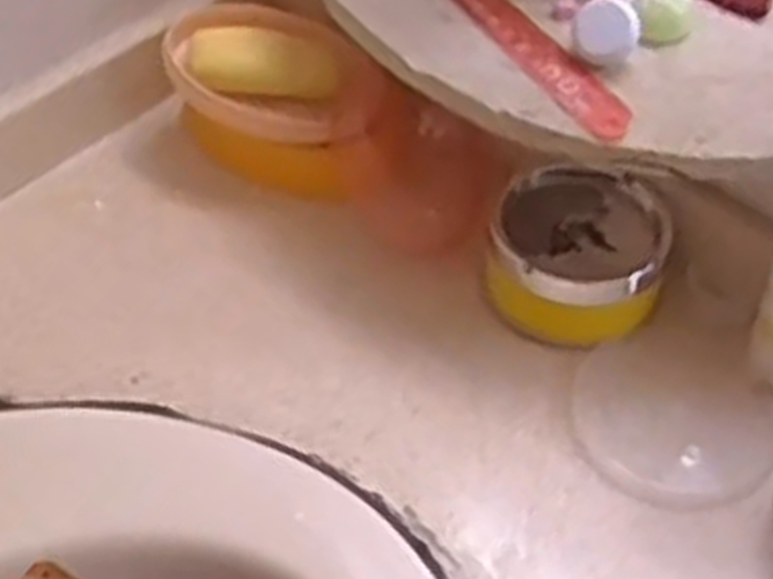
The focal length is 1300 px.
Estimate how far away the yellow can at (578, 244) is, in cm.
74.1
